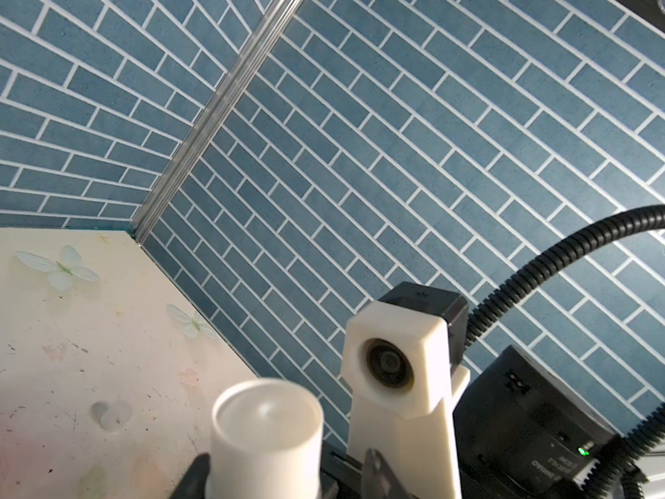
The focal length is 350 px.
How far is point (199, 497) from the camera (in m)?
0.077
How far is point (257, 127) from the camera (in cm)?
72.9
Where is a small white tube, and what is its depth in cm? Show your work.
Position in the image: (263, 486)
Opposite edges: (211, 461), (319, 466)
Span in pixels = √((319 − 211)² + (466 − 461)²) = 108 px
True span ≈ 2.3 cm
Distance from the camera = focal length × true span / span in pixels = 350 × 2.3 / 108 = 7.5 cm
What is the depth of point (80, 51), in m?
0.464
